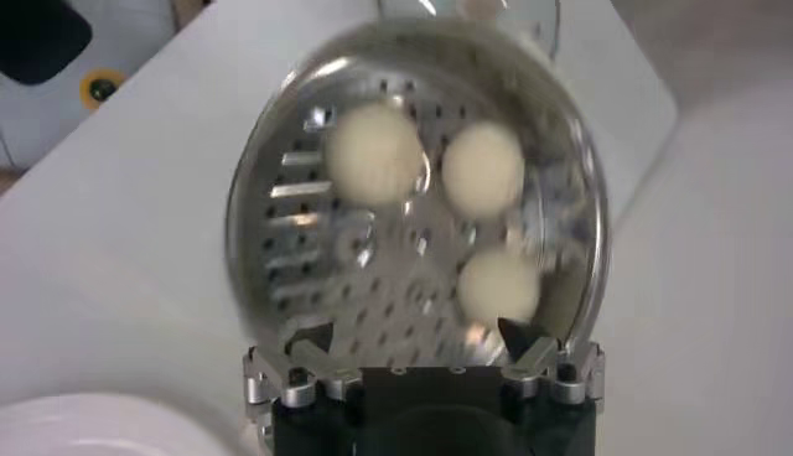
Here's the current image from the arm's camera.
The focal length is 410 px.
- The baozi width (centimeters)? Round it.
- About 7 centimeters
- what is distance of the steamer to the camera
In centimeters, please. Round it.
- About 30 centimeters
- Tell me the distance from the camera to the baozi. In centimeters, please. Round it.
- About 29 centimeters
